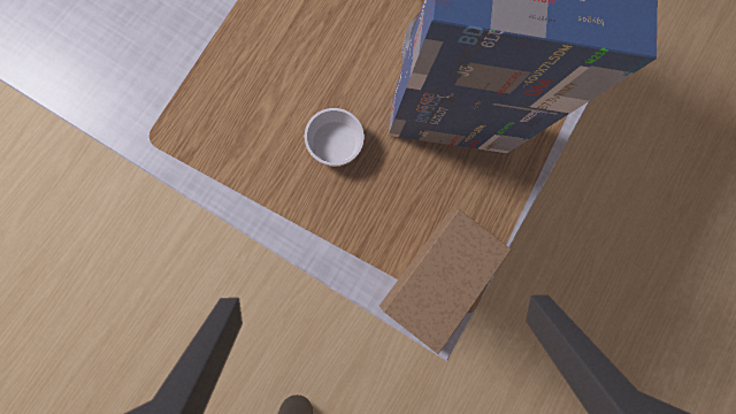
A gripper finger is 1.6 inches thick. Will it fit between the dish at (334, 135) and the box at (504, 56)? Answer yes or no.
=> No
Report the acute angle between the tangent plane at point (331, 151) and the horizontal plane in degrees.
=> 0
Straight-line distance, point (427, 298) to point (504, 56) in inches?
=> 8.0
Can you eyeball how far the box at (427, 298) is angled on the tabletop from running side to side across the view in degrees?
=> 52
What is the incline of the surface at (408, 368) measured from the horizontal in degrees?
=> 0
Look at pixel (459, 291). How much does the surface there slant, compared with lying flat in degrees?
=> 0
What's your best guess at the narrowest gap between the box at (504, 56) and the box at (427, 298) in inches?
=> 2.9
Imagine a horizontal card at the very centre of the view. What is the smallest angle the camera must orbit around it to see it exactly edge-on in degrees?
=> 81
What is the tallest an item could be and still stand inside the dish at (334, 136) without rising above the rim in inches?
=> 0.8
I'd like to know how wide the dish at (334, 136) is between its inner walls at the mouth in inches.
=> 2.1
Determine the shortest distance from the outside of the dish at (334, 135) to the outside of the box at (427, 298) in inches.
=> 4.2
